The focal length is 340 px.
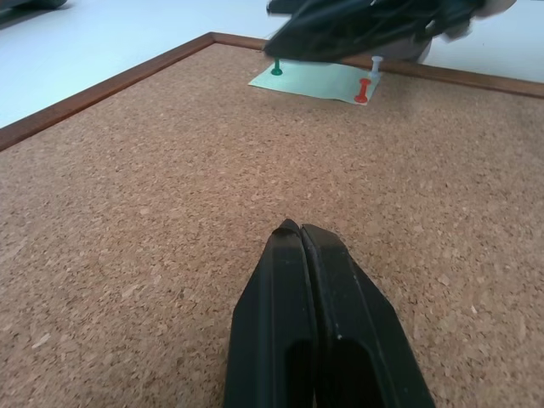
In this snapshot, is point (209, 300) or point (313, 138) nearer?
point (209, 300)

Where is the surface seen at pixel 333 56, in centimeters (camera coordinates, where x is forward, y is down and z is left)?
(17.0, -7.7, -3.1)

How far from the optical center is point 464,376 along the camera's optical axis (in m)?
0.082

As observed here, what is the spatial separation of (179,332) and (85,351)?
0.025 m

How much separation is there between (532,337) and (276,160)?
107mm

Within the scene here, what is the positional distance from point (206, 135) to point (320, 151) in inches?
2.25

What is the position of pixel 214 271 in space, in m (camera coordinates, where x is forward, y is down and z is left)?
(0.107, 0.021, 0.018)

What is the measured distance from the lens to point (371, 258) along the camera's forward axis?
0.359 feet

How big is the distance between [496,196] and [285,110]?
109 millimetres

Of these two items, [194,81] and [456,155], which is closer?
[456,155]

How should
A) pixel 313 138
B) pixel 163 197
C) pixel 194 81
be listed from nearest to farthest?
pixel 163 197
pixel 313 138
pixel 194 81

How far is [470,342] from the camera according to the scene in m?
0.088

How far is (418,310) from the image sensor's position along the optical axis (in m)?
0.096

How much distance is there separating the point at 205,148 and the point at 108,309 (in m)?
0.085

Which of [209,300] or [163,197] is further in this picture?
[163,197]

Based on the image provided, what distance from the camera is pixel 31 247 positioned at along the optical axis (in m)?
0.117

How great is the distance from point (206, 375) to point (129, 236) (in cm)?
5.9

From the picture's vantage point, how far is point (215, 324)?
9.4 cm

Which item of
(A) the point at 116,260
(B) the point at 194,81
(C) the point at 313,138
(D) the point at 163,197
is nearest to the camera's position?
(A) the point at 116,260

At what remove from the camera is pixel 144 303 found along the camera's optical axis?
3.93 inches

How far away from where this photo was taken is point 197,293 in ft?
0.334

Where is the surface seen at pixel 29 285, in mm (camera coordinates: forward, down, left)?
(106, 25, 77)

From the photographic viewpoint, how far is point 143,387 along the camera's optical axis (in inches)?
3.26
